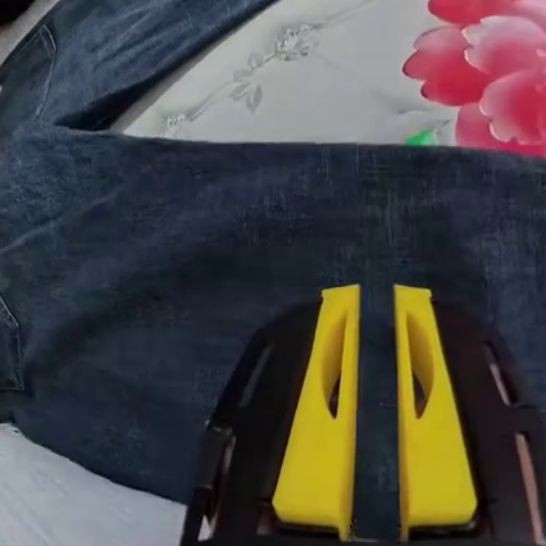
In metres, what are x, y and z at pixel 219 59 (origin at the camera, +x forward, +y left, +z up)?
(0.393, 0.072, 0.249)

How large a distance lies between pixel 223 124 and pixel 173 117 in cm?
7.7

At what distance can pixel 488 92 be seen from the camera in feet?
0.873

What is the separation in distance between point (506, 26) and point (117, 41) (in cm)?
52.7

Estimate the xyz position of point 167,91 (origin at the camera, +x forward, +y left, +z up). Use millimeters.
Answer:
(422, 139, 223)

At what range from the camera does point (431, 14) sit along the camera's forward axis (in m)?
0.292

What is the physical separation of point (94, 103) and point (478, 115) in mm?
499

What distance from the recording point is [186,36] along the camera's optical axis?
419 mm

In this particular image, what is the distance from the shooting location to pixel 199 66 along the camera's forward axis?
0.405 meters

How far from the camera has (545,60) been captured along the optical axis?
0.797ft

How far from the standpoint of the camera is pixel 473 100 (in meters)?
0.272

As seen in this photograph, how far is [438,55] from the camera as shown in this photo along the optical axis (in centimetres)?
28.7

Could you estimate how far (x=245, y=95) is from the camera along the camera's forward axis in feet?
1.216

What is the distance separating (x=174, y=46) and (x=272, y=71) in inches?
6.50

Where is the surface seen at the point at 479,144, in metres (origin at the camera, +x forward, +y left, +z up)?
(0.268, -0.173, 0.116)

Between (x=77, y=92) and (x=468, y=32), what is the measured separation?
54.4 cm

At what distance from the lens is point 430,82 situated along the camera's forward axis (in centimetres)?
28.9

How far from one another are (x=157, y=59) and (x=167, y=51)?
17mm
